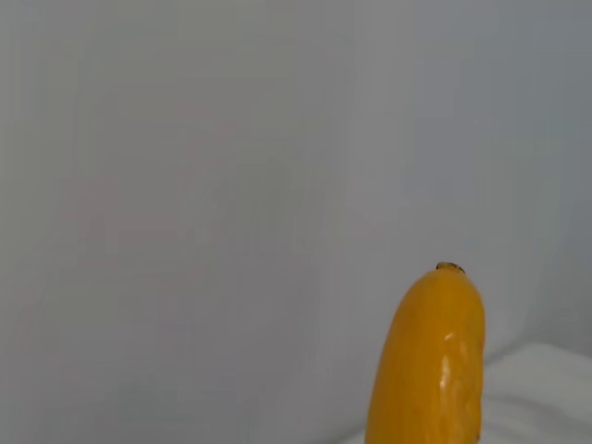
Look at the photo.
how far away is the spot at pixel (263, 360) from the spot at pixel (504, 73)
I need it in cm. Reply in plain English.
Going straight from the spot at pixel (504, 73) to the spot at pixel (263, 360) covers 36cm.

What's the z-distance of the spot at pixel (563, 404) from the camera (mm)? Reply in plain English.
The range from the camera to the spot at pixel (563, 404) is 713mm.

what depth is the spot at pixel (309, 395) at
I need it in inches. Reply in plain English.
Along the camera's viewing axis, the spot at pixel (309, 395) is 21in out.

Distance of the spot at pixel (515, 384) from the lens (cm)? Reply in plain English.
Along the camera's viewing axis, the spot at pixel (515, 384) is 75cm out.

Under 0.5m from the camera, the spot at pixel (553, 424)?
No

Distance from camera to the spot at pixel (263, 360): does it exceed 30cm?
Yes

